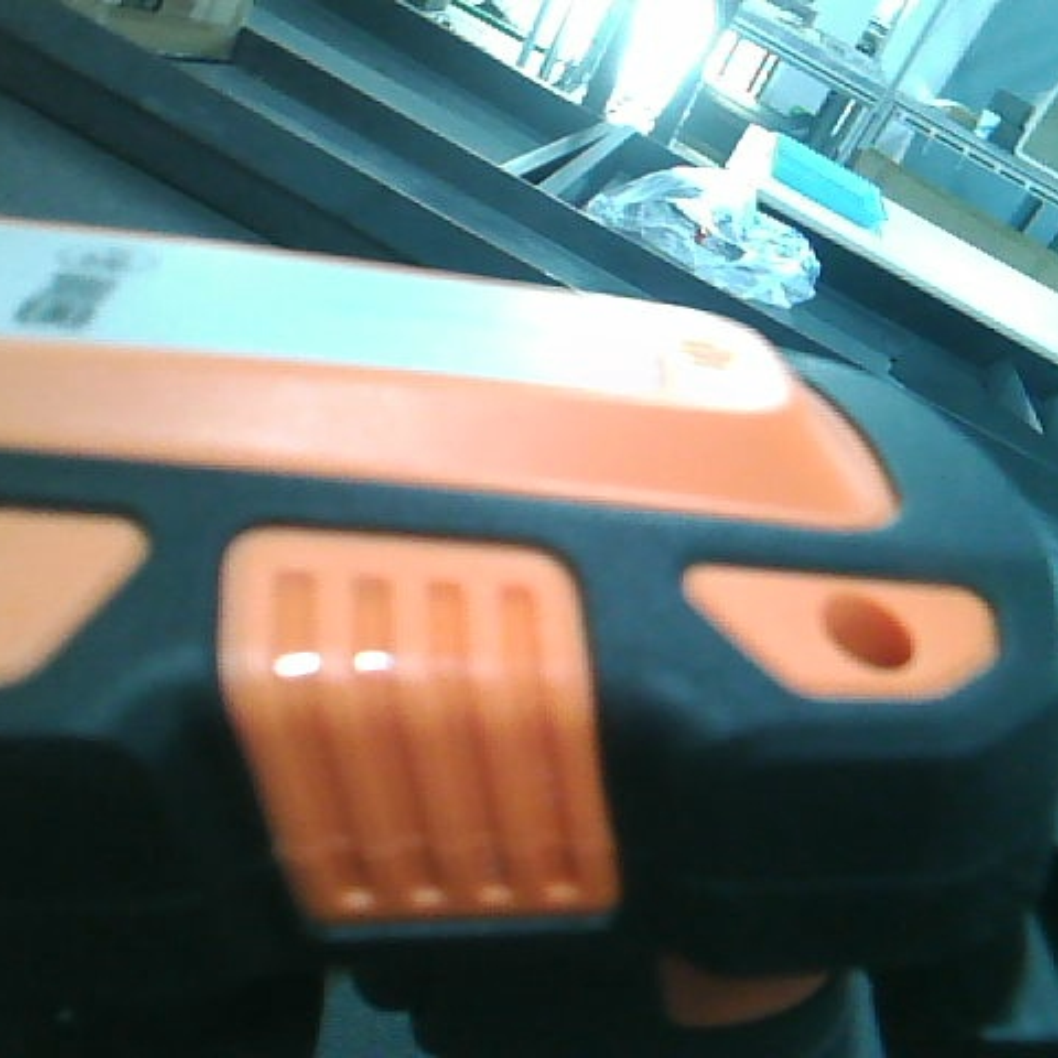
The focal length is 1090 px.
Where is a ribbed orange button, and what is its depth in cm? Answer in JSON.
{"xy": [424, 730], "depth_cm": 6.0}
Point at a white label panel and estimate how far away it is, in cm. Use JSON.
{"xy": [327, 331], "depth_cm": 8.1}
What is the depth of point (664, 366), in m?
0.08
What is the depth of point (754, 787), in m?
0.06
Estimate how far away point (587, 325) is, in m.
0.09
